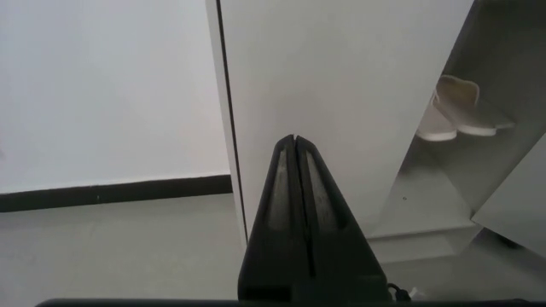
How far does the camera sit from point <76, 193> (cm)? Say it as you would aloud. Seventy-five centimetres
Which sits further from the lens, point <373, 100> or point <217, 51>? Point <373, 100>
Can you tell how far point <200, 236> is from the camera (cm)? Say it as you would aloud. Seventy-two centimetres
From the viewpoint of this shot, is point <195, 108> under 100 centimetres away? Yep
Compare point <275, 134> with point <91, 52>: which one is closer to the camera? Point <275, 134>
